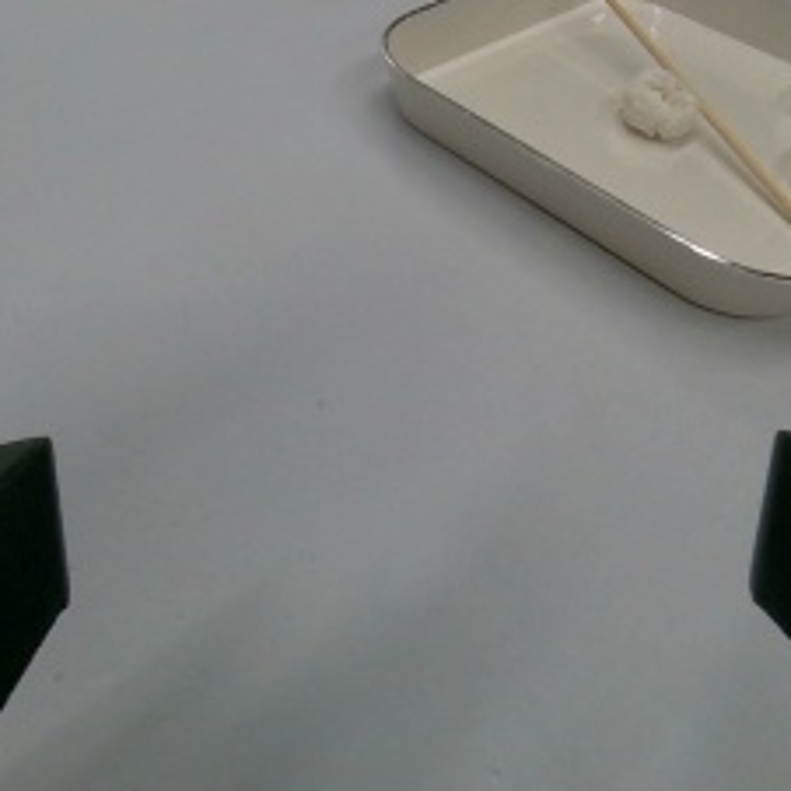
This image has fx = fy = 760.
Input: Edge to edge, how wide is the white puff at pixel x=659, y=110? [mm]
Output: Around 21 mm, I'd say.
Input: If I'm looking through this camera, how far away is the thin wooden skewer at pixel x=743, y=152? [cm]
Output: 22.5 cm.
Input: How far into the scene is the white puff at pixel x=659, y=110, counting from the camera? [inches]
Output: The white puff at pixel x=659, y=110 sits about 8.9 in away.
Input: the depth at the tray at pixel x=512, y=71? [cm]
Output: About 25.3 cm.
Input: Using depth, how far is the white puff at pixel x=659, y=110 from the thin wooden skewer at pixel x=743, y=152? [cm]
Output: ~2.8 cm
